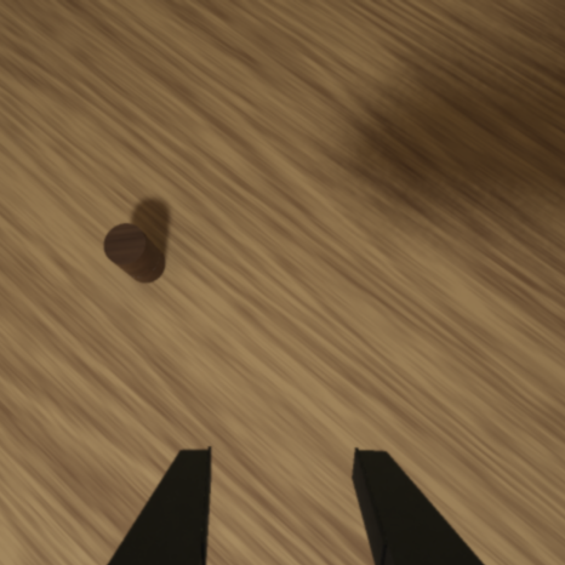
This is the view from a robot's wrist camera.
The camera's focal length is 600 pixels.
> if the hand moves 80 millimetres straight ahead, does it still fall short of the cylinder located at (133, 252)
Yes
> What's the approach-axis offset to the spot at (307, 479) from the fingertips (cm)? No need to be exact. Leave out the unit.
15
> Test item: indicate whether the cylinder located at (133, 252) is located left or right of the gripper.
left
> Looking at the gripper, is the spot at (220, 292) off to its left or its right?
left
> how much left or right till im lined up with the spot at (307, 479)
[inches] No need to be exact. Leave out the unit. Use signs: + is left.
-1
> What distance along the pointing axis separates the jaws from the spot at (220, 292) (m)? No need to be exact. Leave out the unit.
0.21
